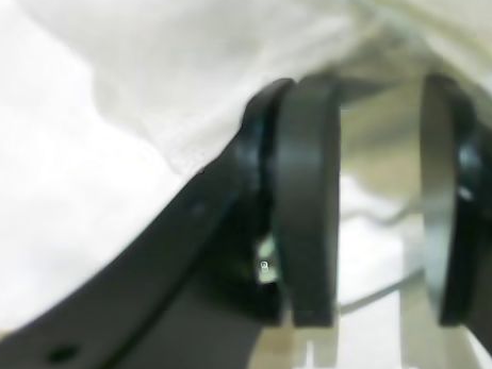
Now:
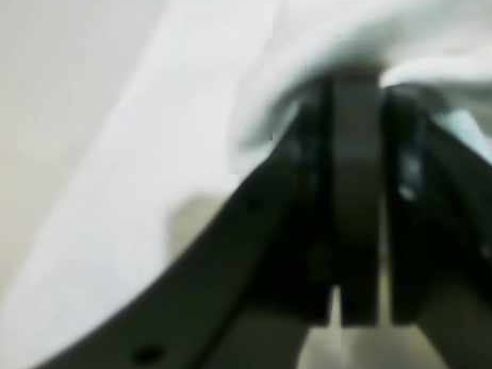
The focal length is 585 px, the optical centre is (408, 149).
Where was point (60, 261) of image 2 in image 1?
out of view
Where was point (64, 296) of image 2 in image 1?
out of view
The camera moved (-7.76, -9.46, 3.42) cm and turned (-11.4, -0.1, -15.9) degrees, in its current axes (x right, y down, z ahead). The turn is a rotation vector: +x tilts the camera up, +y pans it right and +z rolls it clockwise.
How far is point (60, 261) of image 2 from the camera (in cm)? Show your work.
Match in image 1: out of view, so can't triangulate
Depth ≈ 14.3 cm
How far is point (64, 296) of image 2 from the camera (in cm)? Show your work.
Match in image 1: out of view, so can't triangulate
Depth ≈ 14.3 cm
